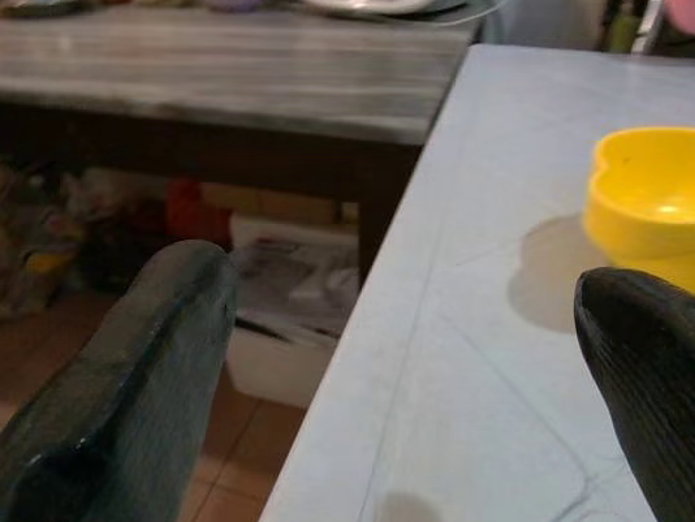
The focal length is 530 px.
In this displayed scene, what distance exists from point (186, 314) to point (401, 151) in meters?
0.372

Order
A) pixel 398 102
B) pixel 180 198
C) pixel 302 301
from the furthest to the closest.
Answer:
1. pixel 180 198
2. pixel 302 301
3. pixel 398 102

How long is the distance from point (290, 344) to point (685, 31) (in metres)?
0.707

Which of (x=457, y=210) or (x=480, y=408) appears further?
(x=457, y=210)

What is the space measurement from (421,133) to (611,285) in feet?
1.130

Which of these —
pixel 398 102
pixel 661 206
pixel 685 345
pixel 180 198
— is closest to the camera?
pixel 685 345

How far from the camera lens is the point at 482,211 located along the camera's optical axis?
11.89 inches

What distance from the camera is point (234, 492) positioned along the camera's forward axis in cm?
91.6

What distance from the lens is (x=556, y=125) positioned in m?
0.418

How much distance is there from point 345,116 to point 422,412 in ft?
0.999

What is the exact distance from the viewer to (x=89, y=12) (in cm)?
81.7

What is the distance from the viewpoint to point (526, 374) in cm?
19.8

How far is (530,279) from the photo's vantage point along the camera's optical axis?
248mm

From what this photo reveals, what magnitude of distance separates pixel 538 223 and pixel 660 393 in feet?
0.752

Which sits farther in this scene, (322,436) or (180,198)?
(180,198)

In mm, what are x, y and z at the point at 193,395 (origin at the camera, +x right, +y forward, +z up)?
(-23, 81, -20)

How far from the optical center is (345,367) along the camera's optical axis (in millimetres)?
204

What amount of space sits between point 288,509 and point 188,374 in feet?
0.319

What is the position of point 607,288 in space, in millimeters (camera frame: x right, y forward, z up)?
(45, 91, -5)

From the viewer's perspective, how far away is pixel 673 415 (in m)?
0.070

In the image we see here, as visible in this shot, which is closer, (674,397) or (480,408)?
(674,397)

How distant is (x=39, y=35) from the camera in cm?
72.3

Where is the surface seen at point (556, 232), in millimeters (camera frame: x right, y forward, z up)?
(113, 281, 16)
